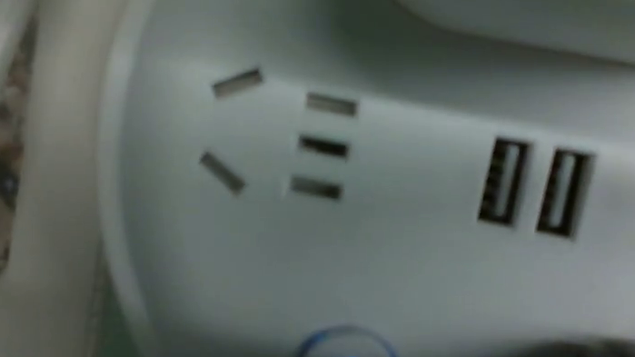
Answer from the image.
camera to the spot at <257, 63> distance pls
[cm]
Around 12.2cm.
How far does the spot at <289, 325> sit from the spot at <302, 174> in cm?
It's about 2.4cm.
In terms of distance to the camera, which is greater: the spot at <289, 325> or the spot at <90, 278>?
Probably the spot at <90, 278>.
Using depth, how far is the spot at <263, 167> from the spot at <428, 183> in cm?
They're about 2.5cm apart.
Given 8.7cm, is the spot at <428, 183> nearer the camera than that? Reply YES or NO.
NO
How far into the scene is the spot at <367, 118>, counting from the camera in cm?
Estimated at 12.1cm.
